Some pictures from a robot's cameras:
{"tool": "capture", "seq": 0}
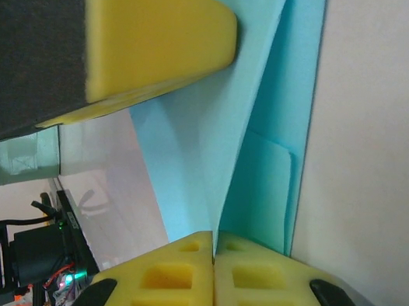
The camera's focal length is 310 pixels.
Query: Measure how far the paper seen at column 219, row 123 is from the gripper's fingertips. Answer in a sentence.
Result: It's 0.038 m.
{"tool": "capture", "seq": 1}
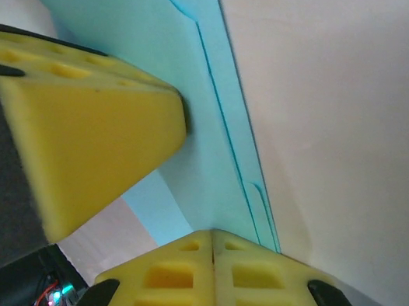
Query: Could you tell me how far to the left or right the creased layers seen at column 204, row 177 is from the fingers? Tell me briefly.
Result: Looks like 0.003 m to the left.
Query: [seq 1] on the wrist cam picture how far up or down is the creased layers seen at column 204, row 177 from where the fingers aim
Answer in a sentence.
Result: You need 0.023 m up.
